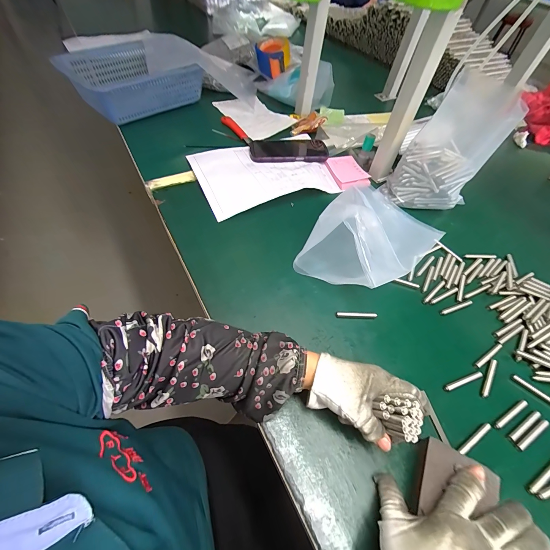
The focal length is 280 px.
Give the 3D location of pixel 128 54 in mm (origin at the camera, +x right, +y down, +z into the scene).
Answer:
(-388, -585, 751)

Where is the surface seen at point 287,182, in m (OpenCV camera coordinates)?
(0.025, -0.179, 0.546)

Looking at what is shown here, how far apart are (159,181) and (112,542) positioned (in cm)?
52.8

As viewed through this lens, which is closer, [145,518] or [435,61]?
[145,518]

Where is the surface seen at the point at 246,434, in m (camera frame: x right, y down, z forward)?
(-0.053, 0.299, 0.529)

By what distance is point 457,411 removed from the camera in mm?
343

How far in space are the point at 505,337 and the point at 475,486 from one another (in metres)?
0.232

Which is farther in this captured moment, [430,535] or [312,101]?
[312,101]

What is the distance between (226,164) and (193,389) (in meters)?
0.470

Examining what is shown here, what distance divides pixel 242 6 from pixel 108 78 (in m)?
1.119

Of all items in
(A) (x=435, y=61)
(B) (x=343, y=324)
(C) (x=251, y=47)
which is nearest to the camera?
(B) (x=343, y=324)

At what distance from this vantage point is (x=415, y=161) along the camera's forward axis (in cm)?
51.7

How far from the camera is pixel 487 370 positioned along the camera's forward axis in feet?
1.236

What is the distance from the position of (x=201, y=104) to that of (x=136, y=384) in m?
0.765

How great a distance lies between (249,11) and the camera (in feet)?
4.809

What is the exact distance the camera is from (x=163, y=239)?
207.2 cm

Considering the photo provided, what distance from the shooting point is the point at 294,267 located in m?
0.452

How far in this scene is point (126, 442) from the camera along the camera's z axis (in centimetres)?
26.8

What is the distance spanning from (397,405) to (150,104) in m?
0.797

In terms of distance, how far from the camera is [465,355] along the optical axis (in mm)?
390

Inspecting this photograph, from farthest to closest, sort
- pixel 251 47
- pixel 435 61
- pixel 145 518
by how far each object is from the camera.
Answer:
pixel 251 47 > pixel 435 61 > pixel 145 518

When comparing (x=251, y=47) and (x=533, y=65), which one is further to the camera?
(x=251, y=47)

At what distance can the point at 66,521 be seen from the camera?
0.517 ft
